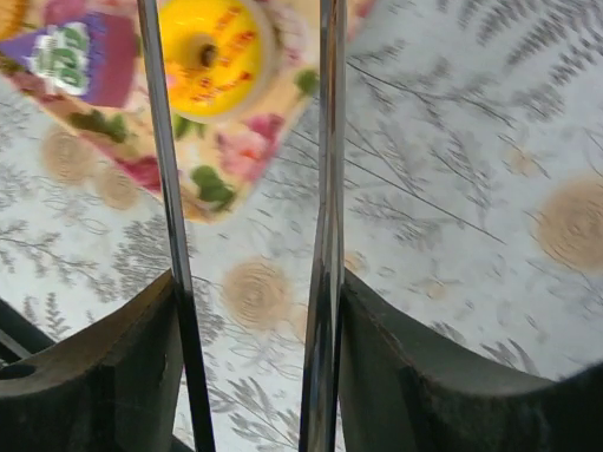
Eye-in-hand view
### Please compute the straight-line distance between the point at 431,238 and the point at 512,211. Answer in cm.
roughly 4.1 cm

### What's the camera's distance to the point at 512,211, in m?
Roughly 0.259 m.

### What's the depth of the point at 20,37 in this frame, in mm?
Around 262 mm.

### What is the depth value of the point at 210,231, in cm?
Looks like 29.3 cm.

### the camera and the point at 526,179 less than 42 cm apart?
yes

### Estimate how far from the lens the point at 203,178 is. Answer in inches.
Looks like 11.3 in.

